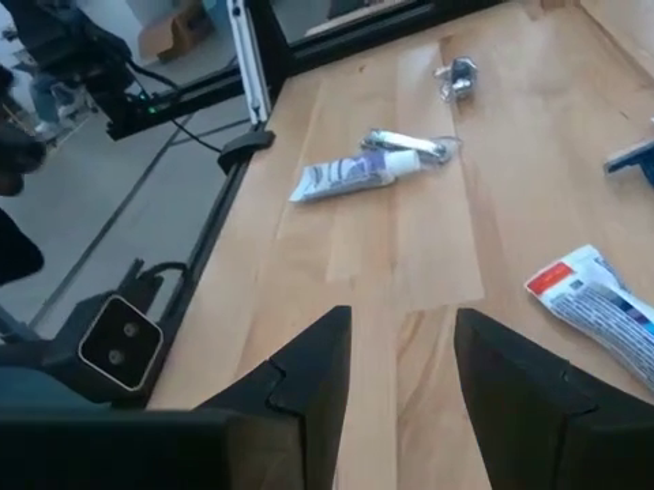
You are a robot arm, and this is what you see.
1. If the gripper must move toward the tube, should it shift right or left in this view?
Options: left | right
right
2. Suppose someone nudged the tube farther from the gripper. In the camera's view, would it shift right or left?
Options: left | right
right
